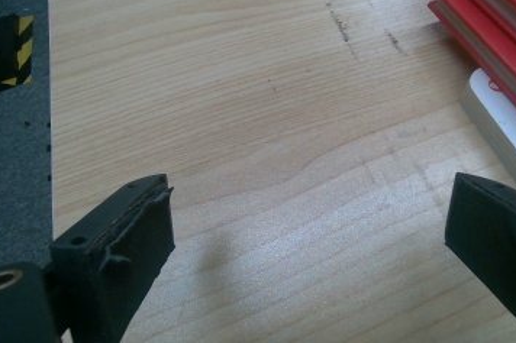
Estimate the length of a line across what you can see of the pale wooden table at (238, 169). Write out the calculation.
Actual size: about 19.0 cm
Edges: (52, 169), (506, 169)
Size in pixels = 506 - 52 = 454 px
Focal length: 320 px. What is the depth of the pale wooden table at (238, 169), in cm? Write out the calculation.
Distance from the camera = focal length * actual size / size in pixels = 320 * 19.0 / 454 = 13.4 cm
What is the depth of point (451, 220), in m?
0.09
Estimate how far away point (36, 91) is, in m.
0.98
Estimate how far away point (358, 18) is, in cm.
16.1
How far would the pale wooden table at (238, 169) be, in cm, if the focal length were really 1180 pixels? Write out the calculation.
Distance from the camera = focal length * actual size / size in pixels = 1180 * 19.0 / 454 = 49.4 cm
